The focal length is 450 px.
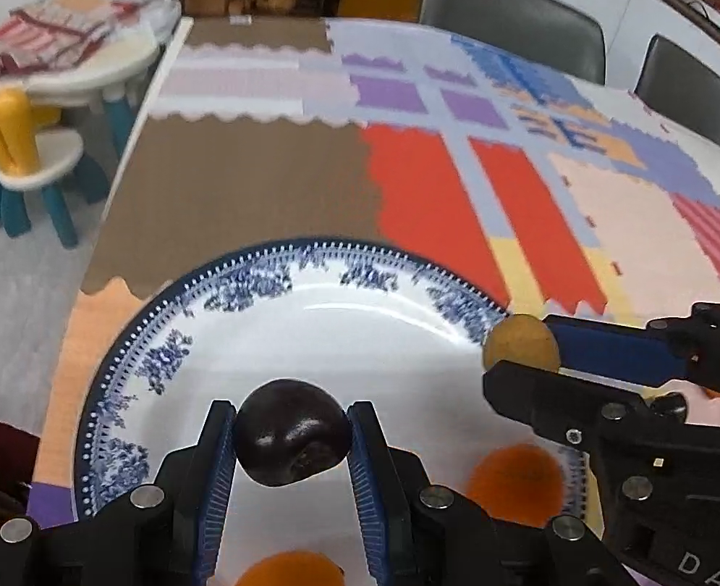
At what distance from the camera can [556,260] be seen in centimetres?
28.4

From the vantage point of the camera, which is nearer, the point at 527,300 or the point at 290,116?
the point at 527,300

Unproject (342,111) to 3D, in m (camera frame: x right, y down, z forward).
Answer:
(-0.011, -0.148, 0.343)

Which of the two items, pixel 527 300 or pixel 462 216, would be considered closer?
pixel 527 300

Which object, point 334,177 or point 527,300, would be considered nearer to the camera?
point 527,300

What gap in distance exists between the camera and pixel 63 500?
128mm

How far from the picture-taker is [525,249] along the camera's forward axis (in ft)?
0.929

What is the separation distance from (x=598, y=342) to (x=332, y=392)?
110 mm

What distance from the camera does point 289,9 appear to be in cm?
105.6

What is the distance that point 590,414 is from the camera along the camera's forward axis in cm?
10.1

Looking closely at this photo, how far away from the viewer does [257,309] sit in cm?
20.0

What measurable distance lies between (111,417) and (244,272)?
0.092 m

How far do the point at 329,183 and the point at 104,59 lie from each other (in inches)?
36.15

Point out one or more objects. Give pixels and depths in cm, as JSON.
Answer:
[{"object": "blue-and-white plate", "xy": [181, 360], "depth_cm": 17.4}, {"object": "dark purple round fruit", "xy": [293, 441], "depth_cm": 9.9}]

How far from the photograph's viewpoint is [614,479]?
82 mm

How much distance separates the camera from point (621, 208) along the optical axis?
1.179ft

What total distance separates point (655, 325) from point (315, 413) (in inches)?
4.38

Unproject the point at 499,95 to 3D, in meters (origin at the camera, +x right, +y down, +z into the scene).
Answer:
(0.162, -0.217, 0.445)
